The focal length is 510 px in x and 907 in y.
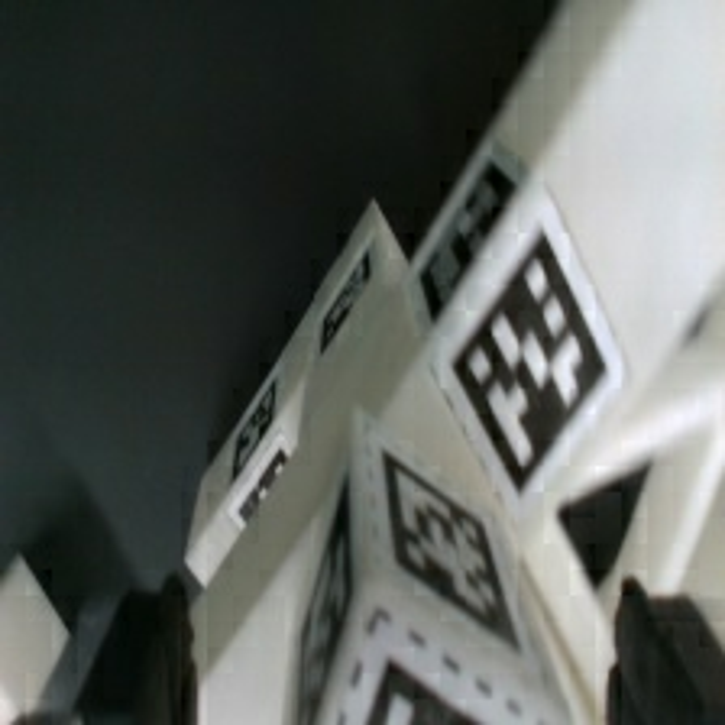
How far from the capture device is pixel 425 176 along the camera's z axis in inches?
7.14

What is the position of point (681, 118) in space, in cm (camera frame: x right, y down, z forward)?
(5.2, -2.2, 8.6)

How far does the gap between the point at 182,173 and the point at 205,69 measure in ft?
0.071

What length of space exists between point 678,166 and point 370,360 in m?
0.060

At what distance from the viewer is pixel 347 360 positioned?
0.410ft

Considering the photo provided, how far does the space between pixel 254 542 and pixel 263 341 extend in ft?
0.269

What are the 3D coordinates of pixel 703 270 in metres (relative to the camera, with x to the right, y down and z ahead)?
(0.060, -0.009, 0.091)

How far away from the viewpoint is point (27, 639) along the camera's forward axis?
202mm

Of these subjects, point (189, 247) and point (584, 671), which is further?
point (189, 247)

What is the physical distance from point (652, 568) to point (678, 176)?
63mm

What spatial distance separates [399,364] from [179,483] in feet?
0.439

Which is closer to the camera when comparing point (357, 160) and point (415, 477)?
point (415, 477)

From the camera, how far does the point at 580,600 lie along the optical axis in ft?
0.363

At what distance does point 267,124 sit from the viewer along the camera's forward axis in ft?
0.577

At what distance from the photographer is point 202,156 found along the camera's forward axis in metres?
0.177

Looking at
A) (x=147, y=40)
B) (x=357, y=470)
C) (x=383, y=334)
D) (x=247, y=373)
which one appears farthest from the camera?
(x=247, y=373)

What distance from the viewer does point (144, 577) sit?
20.9 cm

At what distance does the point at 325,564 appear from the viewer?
0.087 m

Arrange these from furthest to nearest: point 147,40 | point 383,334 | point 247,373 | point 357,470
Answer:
1. point 247,373
2. point 147,40
3. point 383,334
4. point 357,470

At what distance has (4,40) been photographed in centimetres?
16.8

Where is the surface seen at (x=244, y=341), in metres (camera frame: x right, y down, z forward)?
(-0.046, -0.003, 0.191)

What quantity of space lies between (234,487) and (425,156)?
0.092 m

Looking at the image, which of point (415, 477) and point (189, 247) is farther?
point (189, 247)
